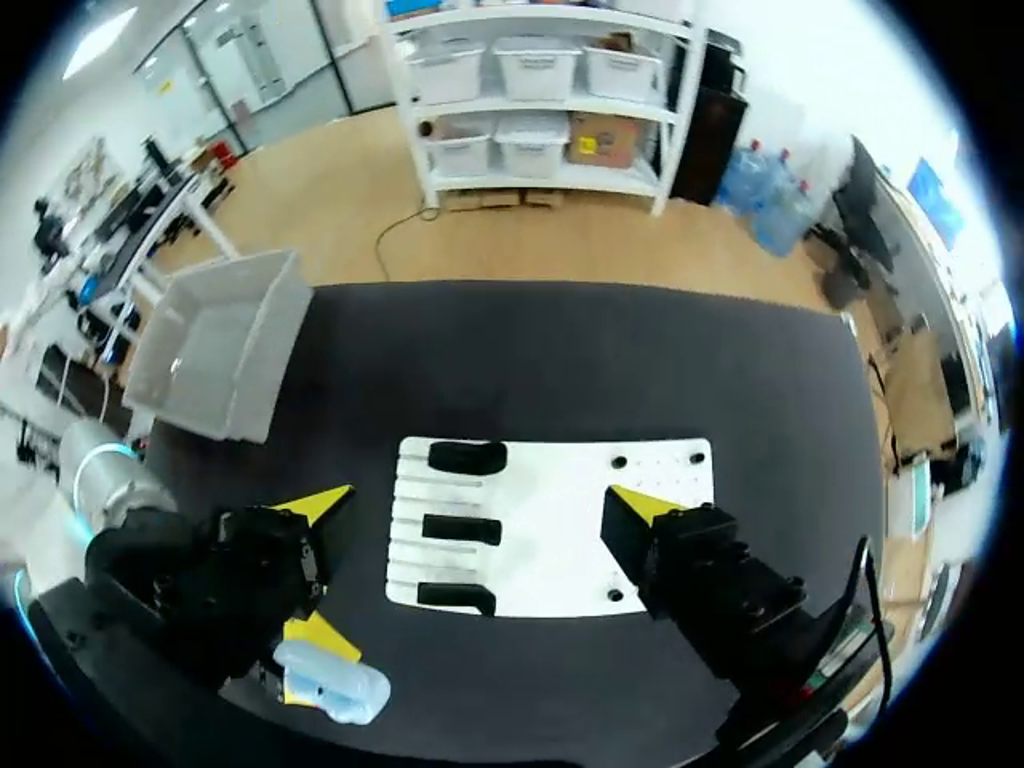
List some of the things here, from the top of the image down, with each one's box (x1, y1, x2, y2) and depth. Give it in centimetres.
1. white metal shelf: [413, 80, 677, 125]; 99.3 cm
2. cardboard box: [568, 112, 638, 168]; 121.1 cm
3. white storage bin: [494, 114, 570, 178]; 118.1 cm
4. white storage bin: [426, 122, 493, 176]; 126.0 cm
5. white metal shelf: [430, 157, 658, 197]; 130.9 cm
6. white plastic board: [386, 437, 714, 618]; 24.8 cm
7. black plastic part: [427, 442, 507, 477]; 26.0 cm
8. black plastic part: [422, 514, 502, 546]; 23.6 cm
9. black plastic part: [418, 582, 496, 618]; 22.2 cm

